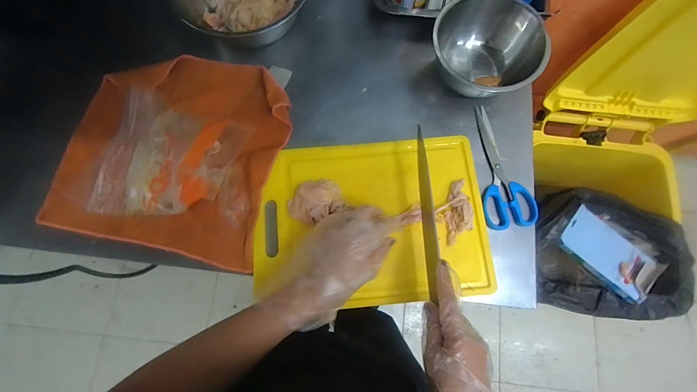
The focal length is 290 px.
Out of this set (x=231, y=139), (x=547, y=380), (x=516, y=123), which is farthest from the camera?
(x=547, y=380)

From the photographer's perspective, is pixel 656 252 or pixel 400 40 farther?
pixel 656 252

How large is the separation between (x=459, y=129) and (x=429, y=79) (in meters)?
0.10

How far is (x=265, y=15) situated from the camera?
1.571 feet

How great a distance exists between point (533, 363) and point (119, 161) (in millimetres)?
1482

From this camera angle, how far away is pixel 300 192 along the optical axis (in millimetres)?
425

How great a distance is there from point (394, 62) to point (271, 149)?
26.5cm

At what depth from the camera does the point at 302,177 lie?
457mm

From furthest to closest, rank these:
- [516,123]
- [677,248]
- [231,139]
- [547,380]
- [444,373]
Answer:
[547,380] → [677,248] → [516,123] → [231,139] → [444,373]

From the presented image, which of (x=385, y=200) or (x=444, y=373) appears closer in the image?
(x=444, y=373)

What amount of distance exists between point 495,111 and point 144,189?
554mm

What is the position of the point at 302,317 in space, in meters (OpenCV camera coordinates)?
(-0.049, 0.129, 0.313)

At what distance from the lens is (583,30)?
55.0 centimetres

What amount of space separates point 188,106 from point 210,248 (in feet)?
0.77

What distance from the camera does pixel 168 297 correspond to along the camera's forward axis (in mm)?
1240

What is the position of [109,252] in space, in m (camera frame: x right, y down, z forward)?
(-0.367, 0.087, 0.452)

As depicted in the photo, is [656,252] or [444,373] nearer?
[444,373]

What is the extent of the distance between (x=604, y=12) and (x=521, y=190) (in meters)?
0.36

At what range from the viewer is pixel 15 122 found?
1.708 feet

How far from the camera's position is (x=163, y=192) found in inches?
15.85

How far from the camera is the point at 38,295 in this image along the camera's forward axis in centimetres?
112.0

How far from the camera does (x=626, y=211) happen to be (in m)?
0.74

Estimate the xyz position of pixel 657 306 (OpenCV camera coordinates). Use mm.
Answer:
(722, 257, 686)
